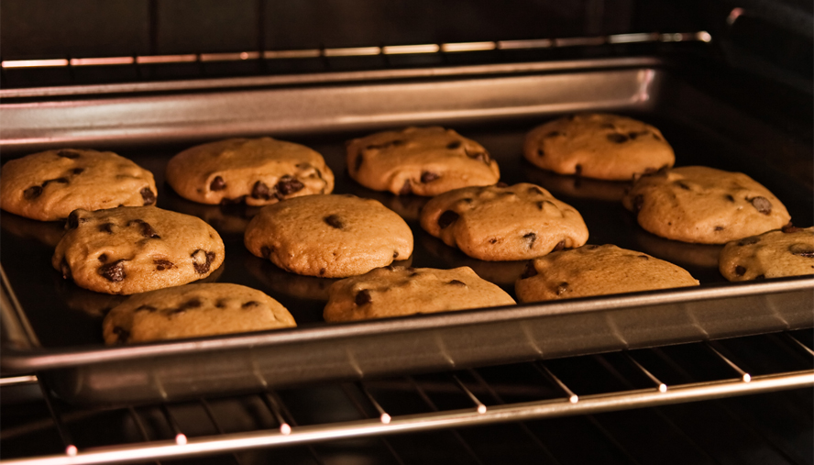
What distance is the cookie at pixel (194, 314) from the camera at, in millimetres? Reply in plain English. The camera sees the cookie at pixel (194, 314) at a depth of 477 millimetres.
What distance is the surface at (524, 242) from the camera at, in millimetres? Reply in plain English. The camera sees the surface at (524, 242) at a depth of 575 millimetres.
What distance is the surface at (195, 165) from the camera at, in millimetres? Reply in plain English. The camera sees the surface at (195, 165) at a depth of 616 millimetres.
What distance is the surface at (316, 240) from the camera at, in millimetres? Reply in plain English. The camera sees the surface at (316, 240) at a depth of 552 millimetres.
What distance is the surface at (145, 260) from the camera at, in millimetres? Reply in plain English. The camera sees the surface at (145, 260) at a depth of 529 millimetres.
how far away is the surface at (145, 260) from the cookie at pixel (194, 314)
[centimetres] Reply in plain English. The 3D distance between the cookie at pixel (194, 314) and the surface at (145, 260) comes to 6.3 centimetres.
